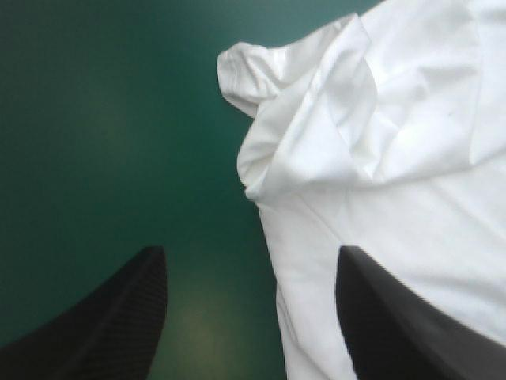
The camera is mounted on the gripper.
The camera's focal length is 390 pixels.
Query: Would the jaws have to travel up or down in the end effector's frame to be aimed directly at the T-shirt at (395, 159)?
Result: down
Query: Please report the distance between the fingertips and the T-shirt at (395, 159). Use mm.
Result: 225 millimetres
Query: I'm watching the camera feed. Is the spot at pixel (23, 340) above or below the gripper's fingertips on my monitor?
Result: below
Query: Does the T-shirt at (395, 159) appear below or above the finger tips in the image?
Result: above
